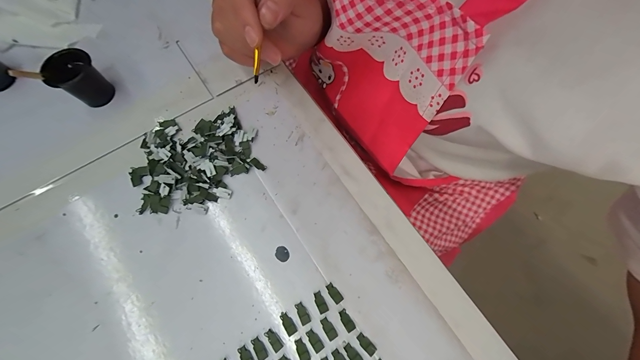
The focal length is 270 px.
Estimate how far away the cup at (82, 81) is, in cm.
22.6
